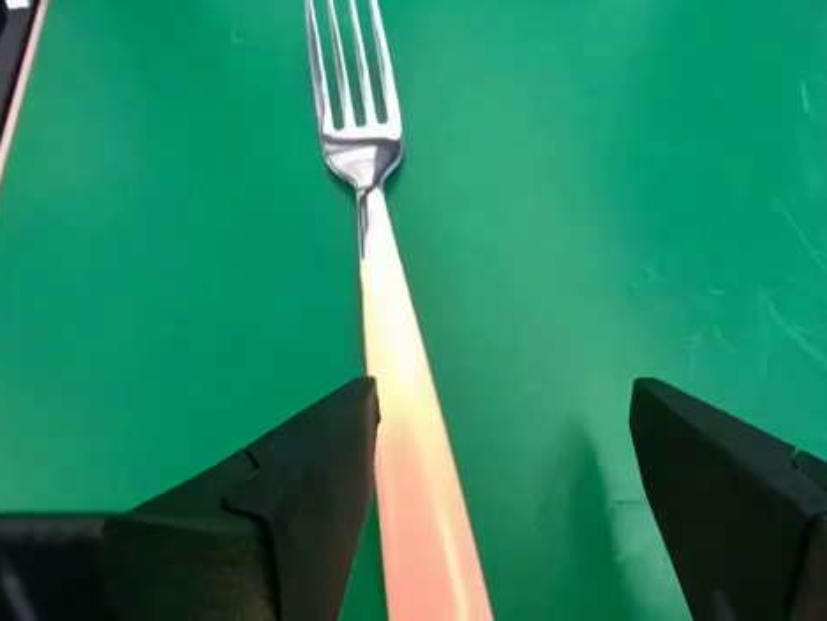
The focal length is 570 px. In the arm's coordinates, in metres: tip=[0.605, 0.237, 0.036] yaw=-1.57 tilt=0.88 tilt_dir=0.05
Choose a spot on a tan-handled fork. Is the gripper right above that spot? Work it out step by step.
Tan-handled fork: pixel (432, 570)
Where the gripper would land: (499, 446)
Error right in the picture ≈ -0.015 m
Error up in the picture ≈ -0.027 m
Picture right, in the arm's axes = (cos(yaw), sin(yaw)) = (cos(-1.57), sin(-1.57)) = (0.001, -1.000)
Picture up, in the arm's axes = (-sin(yaw), cos(yaw)) = (1.000, 0.001)
Move = error right · picture right + error up · picture up = -0.015 · (0.001, -1.000) + (-0.027) · (1.000, 0.001) = (-0.027, 0.015) m
Target = tip + move = (0.605, 0.237) + (-0.027, 0.015) = (0.578, 0.252) m
Length of the move = √((-0.027)² + 0.015²) = 0.031 m
Lined up (within 0.02 m)? 0.031 ≥ 0.02, so no
